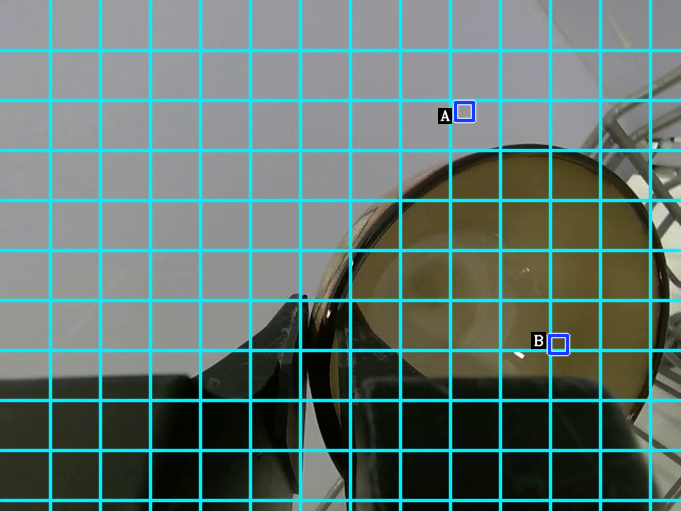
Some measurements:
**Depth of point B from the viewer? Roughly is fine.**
It's about 7 inches away.

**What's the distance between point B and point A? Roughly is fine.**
My estimate is 8 inches.

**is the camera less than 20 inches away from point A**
Yes.

